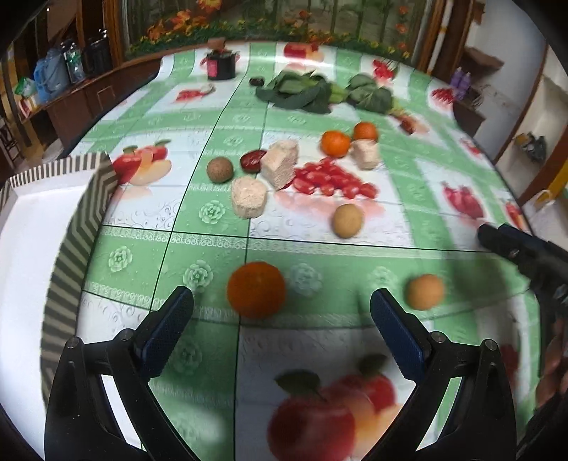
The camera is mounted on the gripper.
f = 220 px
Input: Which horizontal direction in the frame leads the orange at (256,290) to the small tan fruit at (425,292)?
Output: Right.
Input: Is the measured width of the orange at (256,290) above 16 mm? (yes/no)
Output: Yes.
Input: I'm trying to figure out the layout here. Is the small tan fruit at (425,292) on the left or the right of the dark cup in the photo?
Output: Right.
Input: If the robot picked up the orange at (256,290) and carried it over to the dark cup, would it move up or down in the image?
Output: Up.
